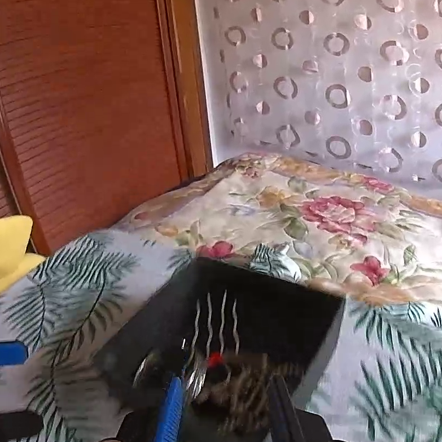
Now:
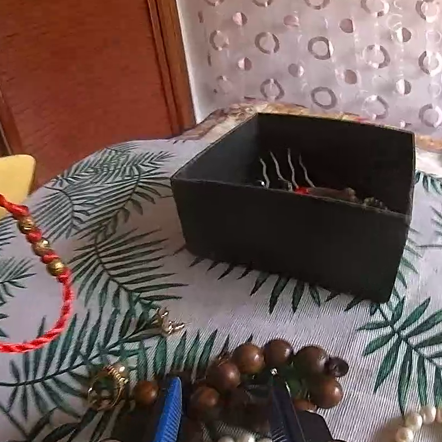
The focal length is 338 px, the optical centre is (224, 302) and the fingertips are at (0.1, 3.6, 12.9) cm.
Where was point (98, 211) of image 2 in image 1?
[61, 326]
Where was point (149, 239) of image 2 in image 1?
[91, 374]
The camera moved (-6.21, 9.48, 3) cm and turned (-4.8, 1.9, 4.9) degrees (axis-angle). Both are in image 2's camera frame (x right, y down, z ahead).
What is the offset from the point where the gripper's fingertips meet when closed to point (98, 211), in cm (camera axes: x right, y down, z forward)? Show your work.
In image 1: (61, 326)
Lens distortion: too large to triangulate
Depth ≈ 28.2 cm
Right of the camera ≈ -11.3 cm
Down from the camera ≈ -8.2 cm
From the fingertips = (right, down, depth) - fingertips = (-11.3, -8.2, 28.2) - (0.1, 3.6, 12.9) = (-11.4, -11.8, 15.3) cm
Between the fingers? no
